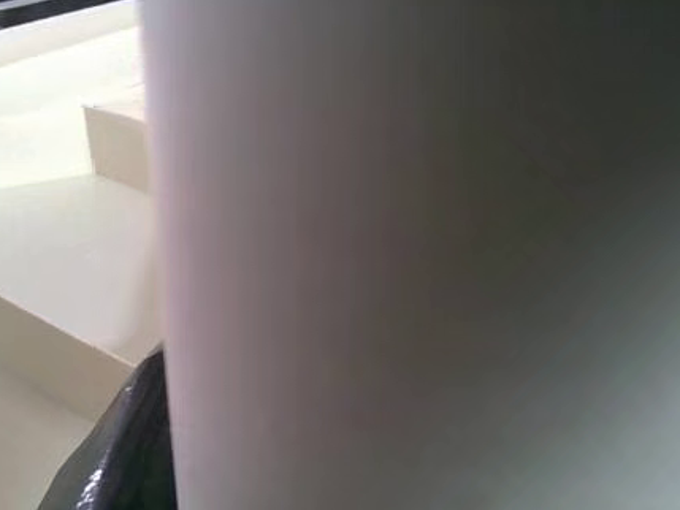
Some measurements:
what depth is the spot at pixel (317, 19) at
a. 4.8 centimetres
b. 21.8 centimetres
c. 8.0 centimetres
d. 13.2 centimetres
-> a
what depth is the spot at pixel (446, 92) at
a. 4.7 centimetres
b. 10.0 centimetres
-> a
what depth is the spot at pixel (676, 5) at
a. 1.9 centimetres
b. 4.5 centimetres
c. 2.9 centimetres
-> b
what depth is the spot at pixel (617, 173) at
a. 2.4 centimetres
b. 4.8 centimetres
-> b
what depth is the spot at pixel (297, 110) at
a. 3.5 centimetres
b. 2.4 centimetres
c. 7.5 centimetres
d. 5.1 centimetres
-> d
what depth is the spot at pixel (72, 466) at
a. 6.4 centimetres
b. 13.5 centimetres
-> a
